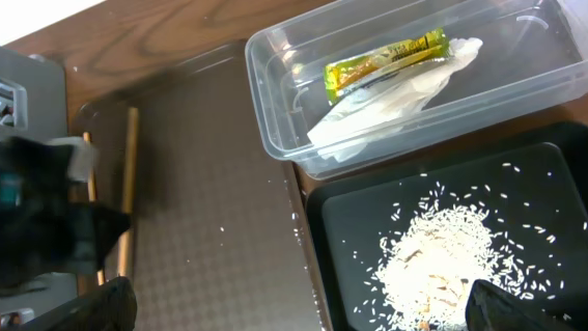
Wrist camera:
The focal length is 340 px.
### would 10cm of forward travel leave the gripper short of the black tray at (575, 196)
Reply YES or NO.
YES

### How far must the fingertips go to be at the yellow-green wrapper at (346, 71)? Tell me briefly.
Around 32.5cm to the yellow-green wrapper.

### Estimate the left/right move needed to align the gripper with the black tray at (575, 196). Tell me briefly.
Roughly 26.6cm to the right.

